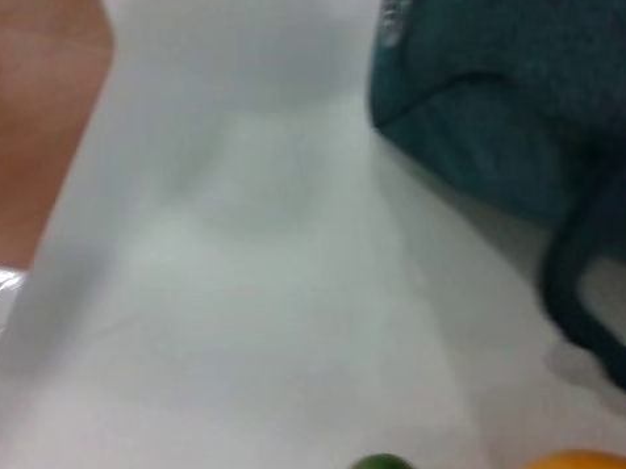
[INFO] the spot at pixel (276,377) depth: 0.31 m.
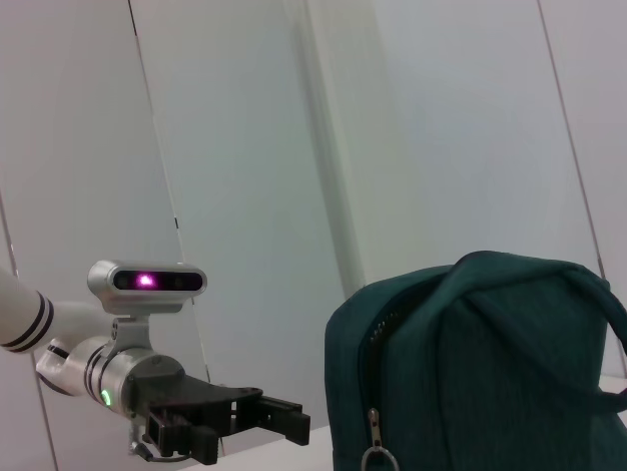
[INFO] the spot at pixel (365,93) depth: 1.13 m.
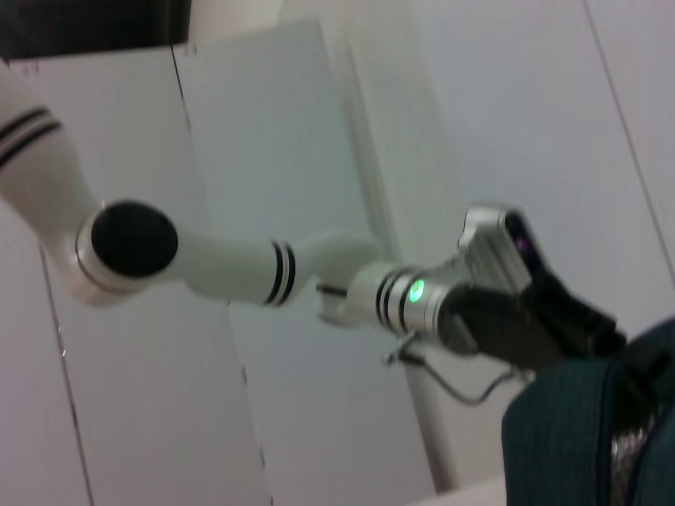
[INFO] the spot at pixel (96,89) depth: 1.52 m.
